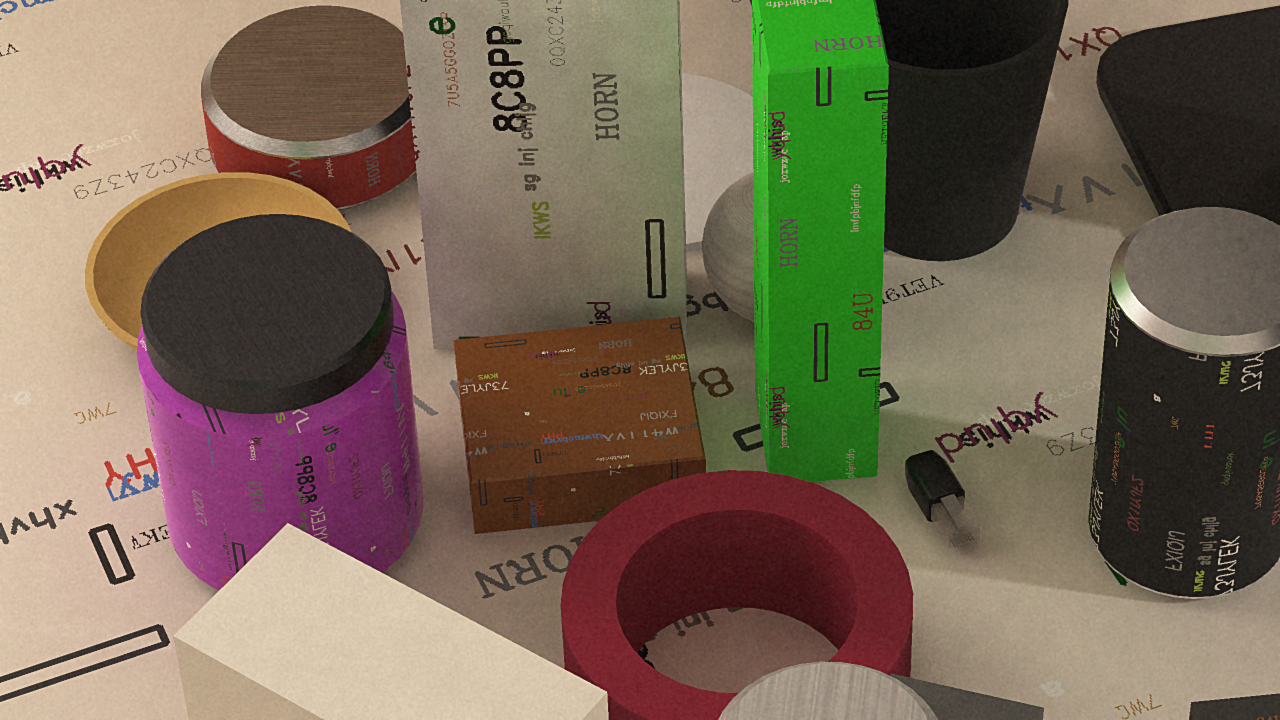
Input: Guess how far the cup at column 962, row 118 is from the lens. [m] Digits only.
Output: 1.25
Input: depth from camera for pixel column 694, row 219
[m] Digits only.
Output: 1.32
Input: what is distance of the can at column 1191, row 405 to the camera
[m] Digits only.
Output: 1.13
